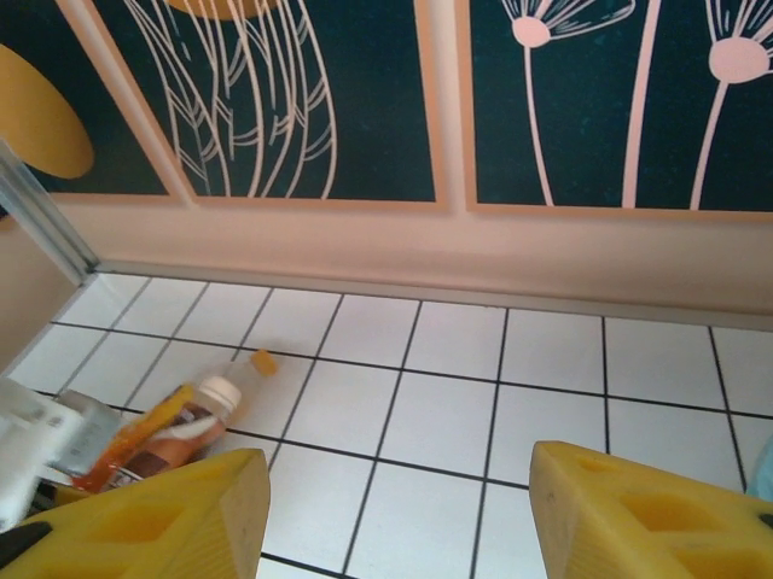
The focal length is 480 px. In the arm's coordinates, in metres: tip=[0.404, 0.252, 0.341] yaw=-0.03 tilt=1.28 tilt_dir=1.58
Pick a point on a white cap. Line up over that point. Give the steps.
White cap: at (215, 386)
Going straight down, the gripper lands: below the image
Offset right in the image ≈ -0.214 m
Offset up in the image ≈ 0.232 m
Image right, in the arm's axes = (cos(yaw), sin(yaw)) = (cos(-0.03), sin(-0.03)) = (1.000, -0.030)
Image up, in the arm's axes = (-sin(yaw), cos(yaw)) = (0.030, 1.000)
Move = offset right × image right + offset up × image up = -0.214 × (1.000, -0.030) + 0.232 × (0.030, 1.000) = (-0.207, 0.238) m
Goal = tip + move = (0.404, 0.252) + (-0.207, 0.238) = (0.197, 0.490) m
Length of the move = √((-0.207)² + 0.238²) = 0.315 m
Lined up already (within 0.02 m)? 0.315 ≥ 0.02, so no
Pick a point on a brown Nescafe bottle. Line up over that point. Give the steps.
Brown Nescafe bottle: at (195, 428)
Going straight down, the gripper lands: below the image
Offset right in the image ≈ -0.229 m
Offset up in the image ≈ 0.193 m
Image right, in the arm's axes = (cos(yaw), sin(yaw)) = (cos(-0.03), sin(-0.03)) = (1.000, -0.030)
Image up, in the arm's axes = (-sin(yaw), cos(yaw)) = (0.030, 1.000)
Move = offset right × image right + offset up × image up = -0.229 × (1.000, -0.030) + 0.193 × (0.030, 1.000) = (-0.223, 0.200) m
Goal = tip + move = (0.404, 0.252) + (-0.223, 0.200) = (0.181, 0.452) m
Length of the move = √((-0.223)² + 0.200²) = 0.300 m
Lined up already (within 0.02 m)? 0.300 ≥ 0.02, so no
